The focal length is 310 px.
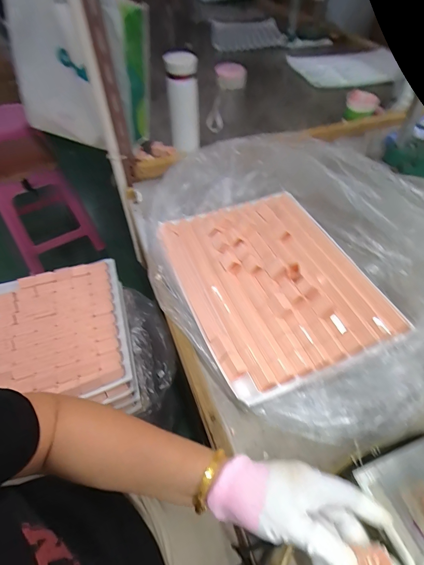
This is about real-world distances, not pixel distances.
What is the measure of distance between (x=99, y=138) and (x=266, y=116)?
2.113 ft

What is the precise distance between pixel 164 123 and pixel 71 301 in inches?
24.52

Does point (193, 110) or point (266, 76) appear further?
point (266, 76)

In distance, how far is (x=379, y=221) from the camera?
25.73 inches

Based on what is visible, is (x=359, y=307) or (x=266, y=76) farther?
(x=266, y=76)

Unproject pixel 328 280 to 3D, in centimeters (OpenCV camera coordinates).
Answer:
(19.6, -0.4, 51.7)

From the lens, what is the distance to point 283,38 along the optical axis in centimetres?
131.6

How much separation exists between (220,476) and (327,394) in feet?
0.691

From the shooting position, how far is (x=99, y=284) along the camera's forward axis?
2.242ft

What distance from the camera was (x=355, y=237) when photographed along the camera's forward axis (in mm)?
659

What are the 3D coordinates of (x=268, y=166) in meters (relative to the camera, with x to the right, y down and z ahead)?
(0.122, -0.248, 0.660)

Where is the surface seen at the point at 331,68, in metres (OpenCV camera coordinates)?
(0.442, -0.794, 1.142)

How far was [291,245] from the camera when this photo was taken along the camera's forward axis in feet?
1.863

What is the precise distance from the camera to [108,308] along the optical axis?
638 millimetres

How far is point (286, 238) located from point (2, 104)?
2.313 m

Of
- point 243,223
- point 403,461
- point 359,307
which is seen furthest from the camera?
point 243,223

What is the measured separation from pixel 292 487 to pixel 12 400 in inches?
10.48

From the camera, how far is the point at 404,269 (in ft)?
1.900

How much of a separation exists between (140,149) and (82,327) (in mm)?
476

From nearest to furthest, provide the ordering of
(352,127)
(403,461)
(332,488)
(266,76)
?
(332,488)
(403,461)
(352,127)
(266,76)

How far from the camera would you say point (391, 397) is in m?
0.427

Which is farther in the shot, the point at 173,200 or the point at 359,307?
the point at 173,200

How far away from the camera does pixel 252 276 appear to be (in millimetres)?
519
